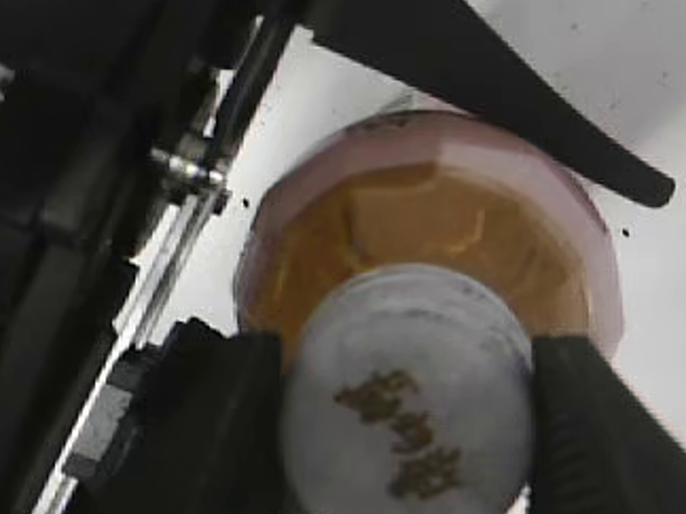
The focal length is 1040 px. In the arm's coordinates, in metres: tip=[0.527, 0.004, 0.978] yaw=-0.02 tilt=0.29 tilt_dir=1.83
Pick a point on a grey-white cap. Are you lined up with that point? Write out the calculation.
Grey-white cap: pixel (405, 419)
Going straight down, the gripper lands at: (412, 417)
Gap right in the picture ≈ 0.000 m
Gap up in the picture ≈ 0.004 m
Picture right, in the arm's axes = (cos(yaw), sin(yaw)) = (cos(-0.02), sin(-0.02)) = (1.000, -0.020)
Picture up, in the arm's axes = (-sin(yaw), cos(yaw)) = (0.020, 1.000)
Move = gap right * picture right + gap up * picture up = 0.000 * (1.000, -0.020) + 0.004 * (0.020, 1.000) = (0.000, 0.004) m
Target = tip + move = (0.527, 0.004) + (0.000, 0.004) = (0.527, 0.008) m
Length of the move = sqrt(0.000^2 + 0.004^2) = 0.004 m
Lined up (within 0.02 m)? 0.004 < 0.02, so yes
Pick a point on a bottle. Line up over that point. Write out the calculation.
Bottle: pixel (428, 244)
Going straight down, the gripper lands at: (412, 417)
Gap right in the picture ≈ 0.001 m
Gap up in the picture ≈ 0.015 m
Picture right, in the arm's axes = (cos(yaw), sin(yaw)) = (cos(-0.02), sin(-0.02)) = (1.000, -0.020)
Picture up, in the arm's axes = (-sin(yaw), cos(yaw)) = (0.020, 1.000)
Move = gap right * picture right + gap up * picture up = 0.001 * (1.000, -0.020) + 0.015 * (0.020, 1.000) = (0.001, 0.015) m
Target = tip + move = (0.527, 0.004) + (0.001, 0.015) = (0.528, 0.019) m
Length of the move = sqrt(0.001^2 + 0.015^2) = 0.015 m
Lined up before the move (within 0.02 m)? 0.015 < 0.02, so yes
